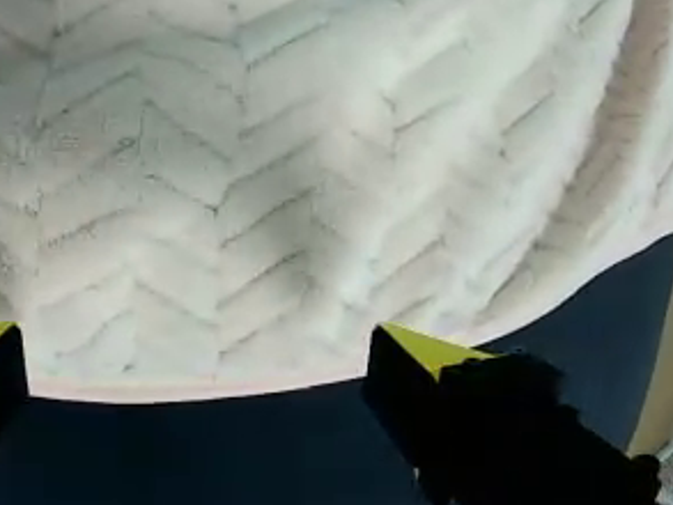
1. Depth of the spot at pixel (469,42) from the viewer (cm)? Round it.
Estimated at 15 centimeters.
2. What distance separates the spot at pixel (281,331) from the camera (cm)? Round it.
15 centimeters.
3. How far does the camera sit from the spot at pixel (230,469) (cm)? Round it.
16 centimeters, roughly.
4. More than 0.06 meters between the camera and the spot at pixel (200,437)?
Yes.
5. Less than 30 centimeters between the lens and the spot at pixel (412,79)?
Yes.
